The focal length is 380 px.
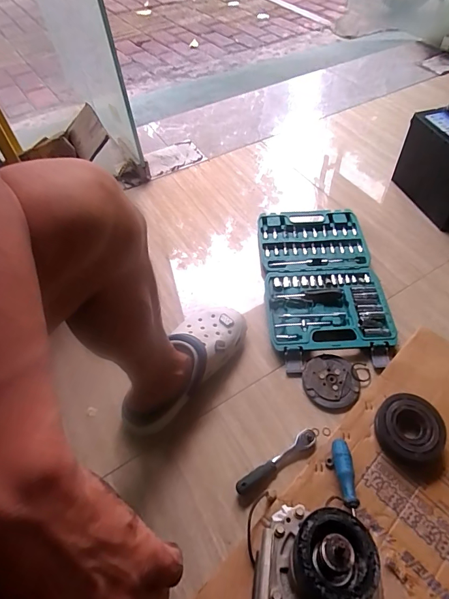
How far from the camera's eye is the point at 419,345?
69.3 cm

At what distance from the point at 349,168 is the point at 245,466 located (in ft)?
2.869

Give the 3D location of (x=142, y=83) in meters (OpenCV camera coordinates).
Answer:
(-0.376, -1.009, 1.702)

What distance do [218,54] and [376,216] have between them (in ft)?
4.782

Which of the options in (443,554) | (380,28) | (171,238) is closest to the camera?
(443,554)

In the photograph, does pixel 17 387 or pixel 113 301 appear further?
pixel 113 301

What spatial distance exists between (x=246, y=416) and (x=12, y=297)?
0.521m

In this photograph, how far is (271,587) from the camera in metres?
0.433

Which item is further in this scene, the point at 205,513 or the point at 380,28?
the point at 380,28

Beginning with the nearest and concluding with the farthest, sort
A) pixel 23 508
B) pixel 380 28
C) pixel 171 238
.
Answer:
1. pixel 23 508
2. pixel 171 238
3. pixel 380 28

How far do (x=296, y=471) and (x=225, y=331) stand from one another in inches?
10.12

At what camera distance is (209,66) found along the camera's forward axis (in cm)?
179.4

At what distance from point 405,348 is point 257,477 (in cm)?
35.4

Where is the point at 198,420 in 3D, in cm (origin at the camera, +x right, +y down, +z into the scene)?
(-4.3, 20.8, 67.9)

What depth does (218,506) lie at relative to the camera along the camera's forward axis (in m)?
0.602

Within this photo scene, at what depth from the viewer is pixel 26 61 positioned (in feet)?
6.042

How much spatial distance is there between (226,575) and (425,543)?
28.0 centimetres

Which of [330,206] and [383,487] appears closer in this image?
[383,487]

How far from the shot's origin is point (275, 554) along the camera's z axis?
0.456 metres

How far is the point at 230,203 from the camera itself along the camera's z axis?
100.5cm

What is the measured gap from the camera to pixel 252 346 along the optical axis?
74.6 cm

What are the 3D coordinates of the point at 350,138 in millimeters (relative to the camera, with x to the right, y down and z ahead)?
(418, -532, 1185)

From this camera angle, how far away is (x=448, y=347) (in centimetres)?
67.5
